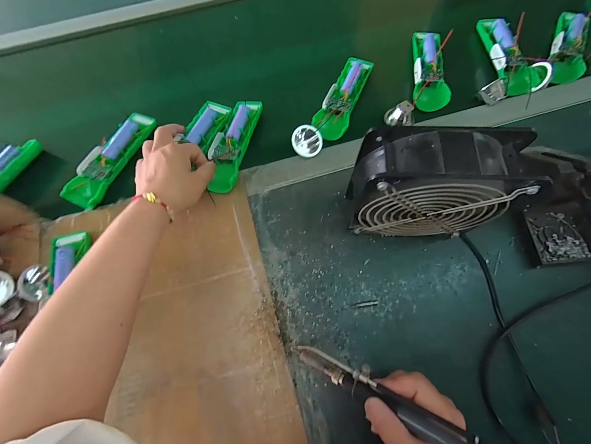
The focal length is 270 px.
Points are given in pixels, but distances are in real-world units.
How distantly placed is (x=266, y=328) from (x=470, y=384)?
0.231m

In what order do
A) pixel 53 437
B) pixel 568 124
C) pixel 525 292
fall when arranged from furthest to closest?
pixel 568 124, pixel 525 292, pixel 53 437

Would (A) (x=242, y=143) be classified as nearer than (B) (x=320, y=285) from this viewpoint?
No

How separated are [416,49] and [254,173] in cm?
31.5

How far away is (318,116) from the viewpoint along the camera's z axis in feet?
1.277

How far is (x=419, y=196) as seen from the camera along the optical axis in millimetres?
247

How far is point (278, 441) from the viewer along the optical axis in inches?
10.87

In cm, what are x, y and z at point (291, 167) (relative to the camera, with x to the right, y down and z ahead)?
(-0.5, -7.7, 38.5)

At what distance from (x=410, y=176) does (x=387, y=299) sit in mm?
169

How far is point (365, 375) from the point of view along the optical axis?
0.822 ft

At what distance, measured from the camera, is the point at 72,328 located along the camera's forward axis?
19.8 centimetres

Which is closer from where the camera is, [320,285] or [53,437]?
[53,437]

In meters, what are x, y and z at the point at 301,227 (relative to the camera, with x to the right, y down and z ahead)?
(0.008, 0.007, 0.361)

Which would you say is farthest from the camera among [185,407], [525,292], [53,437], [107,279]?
[525,292]

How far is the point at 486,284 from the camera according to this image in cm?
32.7

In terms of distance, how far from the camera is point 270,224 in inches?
14.31

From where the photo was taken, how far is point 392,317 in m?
0.322

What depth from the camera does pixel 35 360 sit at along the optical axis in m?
0.181

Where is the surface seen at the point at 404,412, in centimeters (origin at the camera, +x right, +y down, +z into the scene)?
(9.4, 16.4, 23.4)

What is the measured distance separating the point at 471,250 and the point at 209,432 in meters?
0.364

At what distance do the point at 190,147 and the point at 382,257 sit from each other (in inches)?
10.76

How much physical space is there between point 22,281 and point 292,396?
1.051ft

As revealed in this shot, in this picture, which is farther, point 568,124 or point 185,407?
point 568,124
